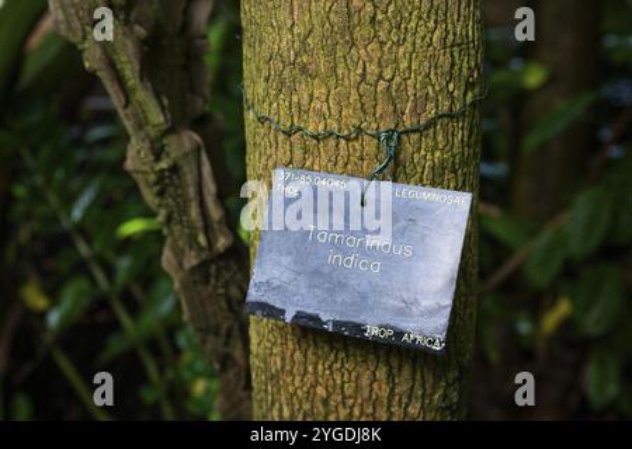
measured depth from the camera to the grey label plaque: 663 mm
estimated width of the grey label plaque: 103 mm
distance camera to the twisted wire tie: 678 mm
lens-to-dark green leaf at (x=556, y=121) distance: 1017 mm
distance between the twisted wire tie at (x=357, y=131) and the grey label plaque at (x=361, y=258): 69 mm
